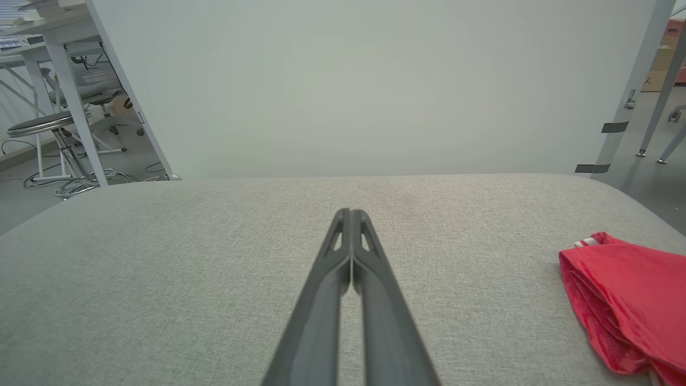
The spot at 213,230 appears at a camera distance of 35.9 cm.
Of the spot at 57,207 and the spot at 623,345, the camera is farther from the spot at 57,207.
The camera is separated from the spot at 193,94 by 70.3 cm.
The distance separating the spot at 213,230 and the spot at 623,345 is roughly 42.8 cm.
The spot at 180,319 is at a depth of 24.6 cm.
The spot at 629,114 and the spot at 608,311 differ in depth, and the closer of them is the spot at 608,311.
